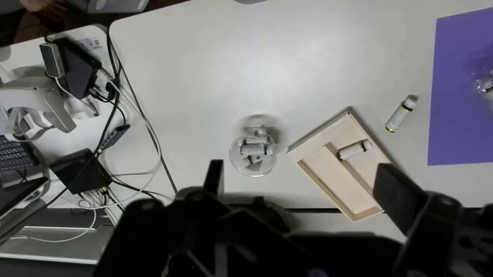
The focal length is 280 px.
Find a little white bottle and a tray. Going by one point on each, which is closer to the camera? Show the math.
Little white bottle: pixel (401, 114), depth ≈ 60.2 cm
Tray: pixel (317, 137), depth ≈ 66.9 cm
Comparison: 60.2 < 66.9
Closer to the camera: little white bottle
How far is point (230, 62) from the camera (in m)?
0.645
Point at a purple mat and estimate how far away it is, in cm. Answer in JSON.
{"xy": [456, 119], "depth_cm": 60.1}
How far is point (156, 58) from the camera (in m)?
0.681
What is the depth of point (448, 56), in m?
0.543
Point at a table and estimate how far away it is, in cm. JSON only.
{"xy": [208, 85], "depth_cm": 68.8}
